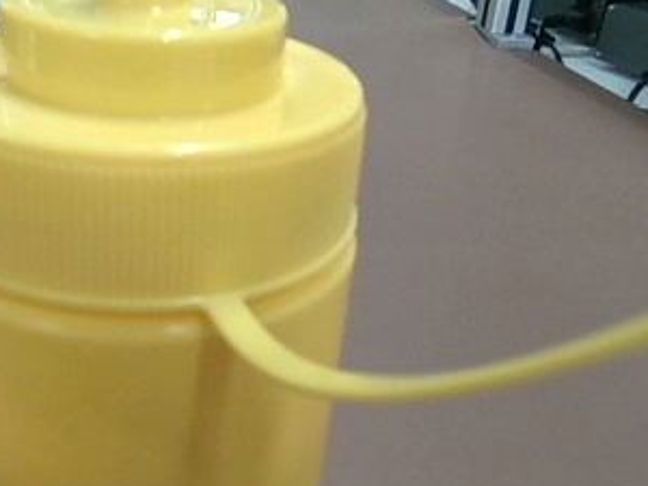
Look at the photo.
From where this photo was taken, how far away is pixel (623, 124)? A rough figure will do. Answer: 0.67 m
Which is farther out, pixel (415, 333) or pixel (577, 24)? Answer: Pixel (577, 24)
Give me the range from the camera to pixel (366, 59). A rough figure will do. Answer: 0.76 m
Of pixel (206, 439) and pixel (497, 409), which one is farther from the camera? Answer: Pixel (497, 409)
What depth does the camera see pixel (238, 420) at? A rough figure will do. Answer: 0.11 m
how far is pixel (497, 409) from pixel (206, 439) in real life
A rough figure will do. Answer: 0.24 m
